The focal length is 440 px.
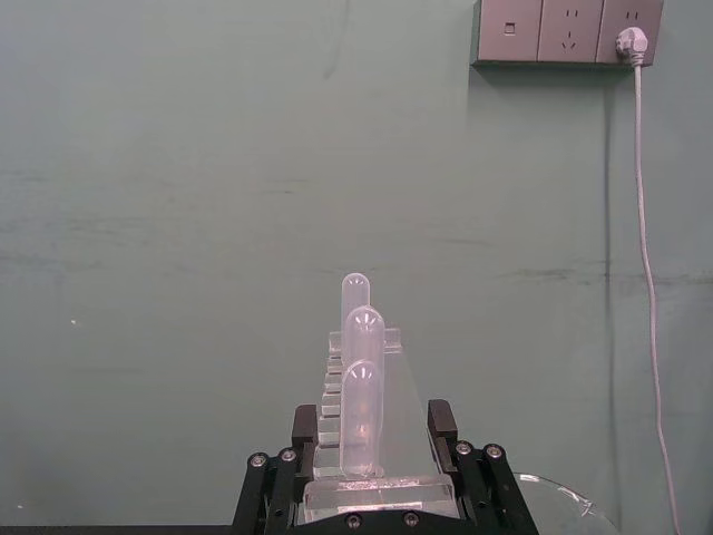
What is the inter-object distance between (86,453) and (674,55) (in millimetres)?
1152

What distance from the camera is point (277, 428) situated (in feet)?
2.53

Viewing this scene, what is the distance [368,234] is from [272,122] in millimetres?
220

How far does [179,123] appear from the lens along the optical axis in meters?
0.64

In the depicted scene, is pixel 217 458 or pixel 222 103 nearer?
pixel 222 103

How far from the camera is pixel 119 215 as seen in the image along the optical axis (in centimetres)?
67.5

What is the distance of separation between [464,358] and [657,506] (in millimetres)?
493

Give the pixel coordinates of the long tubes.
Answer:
(359, 407)

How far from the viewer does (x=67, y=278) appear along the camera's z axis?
697mm

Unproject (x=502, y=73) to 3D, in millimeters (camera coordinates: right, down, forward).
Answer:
(221, -292, 650)

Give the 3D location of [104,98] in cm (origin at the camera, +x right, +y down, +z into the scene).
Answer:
(-36.7, -24.9, 63.6)

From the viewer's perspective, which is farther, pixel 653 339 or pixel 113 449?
pixel 113 449

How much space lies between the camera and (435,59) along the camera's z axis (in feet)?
2.11

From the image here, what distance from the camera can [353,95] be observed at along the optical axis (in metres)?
0.65

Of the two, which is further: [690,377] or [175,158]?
[690,377]

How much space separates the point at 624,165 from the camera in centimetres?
68.1

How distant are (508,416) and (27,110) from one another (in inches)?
35.51

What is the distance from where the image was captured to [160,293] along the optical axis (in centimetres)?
70.5
